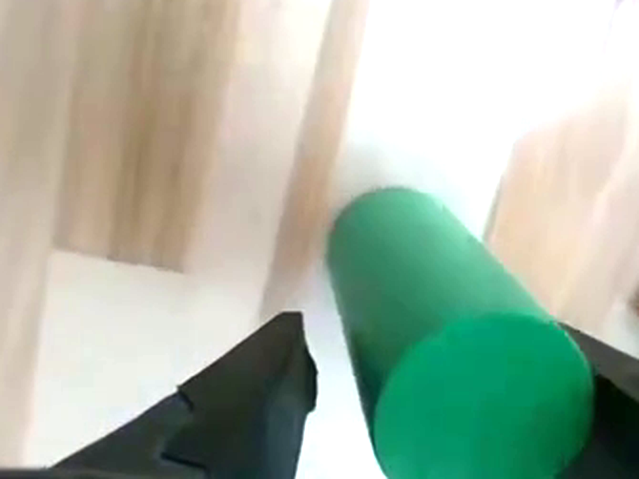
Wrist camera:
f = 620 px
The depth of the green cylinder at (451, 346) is 0.073 metres.
